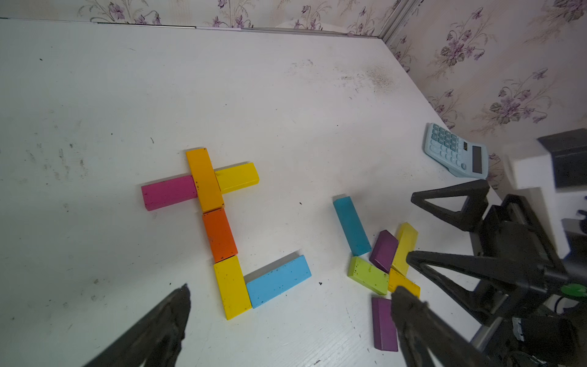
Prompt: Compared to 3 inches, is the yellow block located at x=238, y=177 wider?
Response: No

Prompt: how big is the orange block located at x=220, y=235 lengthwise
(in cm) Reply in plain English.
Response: End to end, the orange block located at x=220, y=235 spans about 6.1 centimeters.

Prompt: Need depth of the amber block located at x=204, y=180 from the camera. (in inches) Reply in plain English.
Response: From the viewpoint of this photo, the amber block located at x=204, y=180 is 11.4 inches away.

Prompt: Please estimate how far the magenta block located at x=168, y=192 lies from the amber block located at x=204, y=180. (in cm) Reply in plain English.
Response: A string stretched from the magenta block located at x=168, y=192 to the amber block located at x=204, y=180 would measure 4.6 centimeters.

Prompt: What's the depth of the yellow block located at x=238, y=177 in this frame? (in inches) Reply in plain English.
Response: Along the camera's viewing axis, the yellow block located at x=238, y=177 is 12.1 inches out.

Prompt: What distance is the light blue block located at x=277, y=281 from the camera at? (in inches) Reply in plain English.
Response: From the lens, the light blue block located at x=277, y=281 is about 10.5 inches away.

